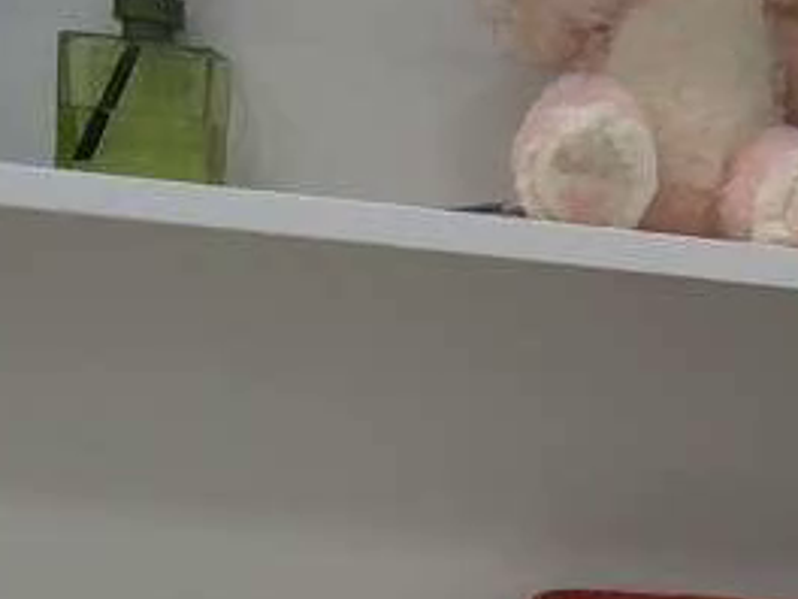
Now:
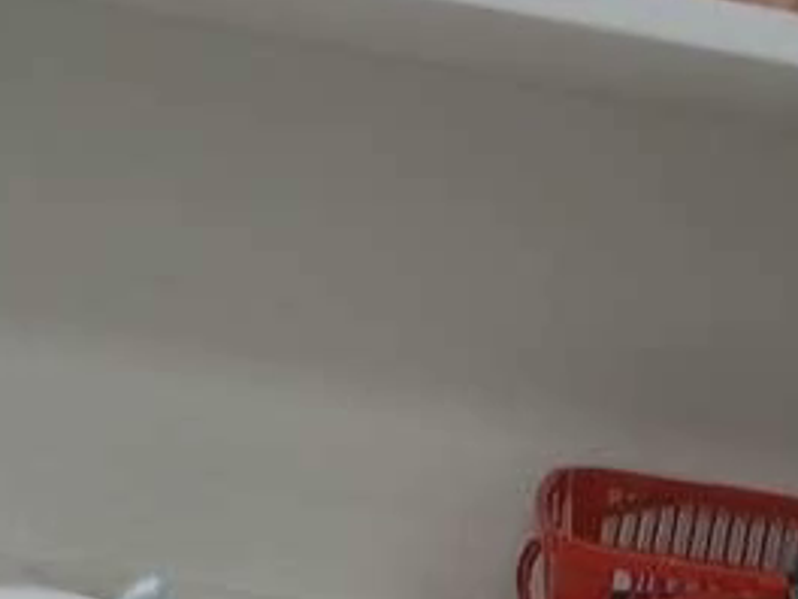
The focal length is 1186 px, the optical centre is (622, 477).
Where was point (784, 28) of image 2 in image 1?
[698, 249]
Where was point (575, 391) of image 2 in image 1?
[550, 523]
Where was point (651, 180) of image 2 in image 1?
[602, 337]
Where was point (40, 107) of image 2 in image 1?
[67, 312]
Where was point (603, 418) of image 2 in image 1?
[575, 545]
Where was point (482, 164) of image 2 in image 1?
[455, 334]
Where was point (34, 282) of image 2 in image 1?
[68, 462]
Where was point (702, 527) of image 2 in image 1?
out of view
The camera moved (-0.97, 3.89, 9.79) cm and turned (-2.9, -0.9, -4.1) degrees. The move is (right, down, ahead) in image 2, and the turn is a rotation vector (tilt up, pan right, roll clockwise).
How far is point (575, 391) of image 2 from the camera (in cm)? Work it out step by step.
In image 1: (550, 523)
Lens distortion: small
With the camera's turn undone = (550, 523) rotated by (2.9, 0.9, 4.1) degrees = (568, 458)
Parallax in y = 458 − 391 = 67 px
Pixels from centre = 458 − 477 = -19 px
Depth = (focal length × move down − pixels from centre × move ahead) ÷ parallax = (1186 × 3.89 − (-19) × 9.79) ÷ 67 = (4613.54 − (-186.01)) ÷ 67 = 4799.55 ÷ 67 = 71.6 cm
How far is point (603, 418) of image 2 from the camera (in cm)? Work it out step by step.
In image 1: (575, 545)
Lens distortion: small
With the camera's turn undone = (575, 545) rotated by (2.9, 0.9, 4.1) degrees = (591, 482)
Parallax in y = 482 − 418 = 64 px
Pixels from centre = 482 − 477 = 5 px
Depth = (focal length × move down − pixels from centre × move ahead) ÷ parallax = (1186 × 3.89 − 5 × 9.79) ÷ 64 = (4613.54 − 48.95) ÷ 64 = 4564.59 ÷ 64 = 71.3 cm
